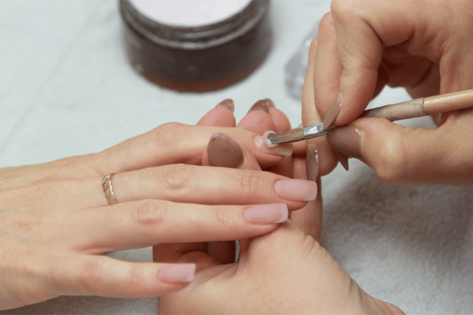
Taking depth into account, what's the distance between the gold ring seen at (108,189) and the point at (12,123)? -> approximately 13.1 cm
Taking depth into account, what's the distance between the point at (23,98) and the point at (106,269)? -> approximately 18.4 cm
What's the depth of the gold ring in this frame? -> approximately 28.5 cm
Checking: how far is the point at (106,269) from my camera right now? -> approximately 25.1 cm
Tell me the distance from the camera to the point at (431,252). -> approximately 30.8 cm
